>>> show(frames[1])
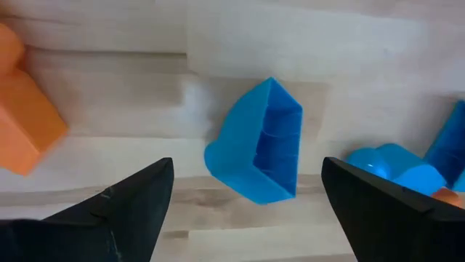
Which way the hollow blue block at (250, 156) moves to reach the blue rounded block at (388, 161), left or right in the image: right.
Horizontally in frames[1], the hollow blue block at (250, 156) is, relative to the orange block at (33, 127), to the right.
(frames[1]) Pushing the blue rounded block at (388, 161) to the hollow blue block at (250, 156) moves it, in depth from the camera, closer
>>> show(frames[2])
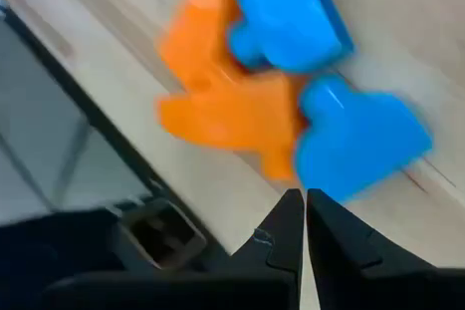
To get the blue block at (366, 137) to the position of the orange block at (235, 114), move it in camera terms 0.065 meters to the left, 0.014 meters up and 0.032 meters forward.
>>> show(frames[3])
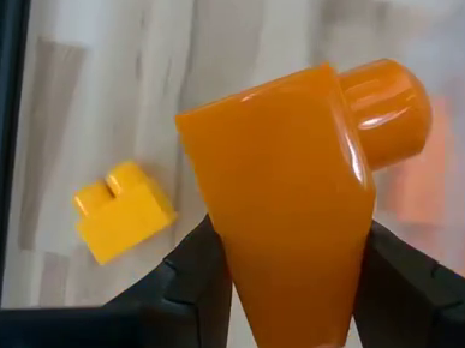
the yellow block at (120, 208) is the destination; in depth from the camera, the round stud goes farther
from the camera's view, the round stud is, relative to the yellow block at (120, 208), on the right.
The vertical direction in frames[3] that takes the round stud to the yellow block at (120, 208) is down.
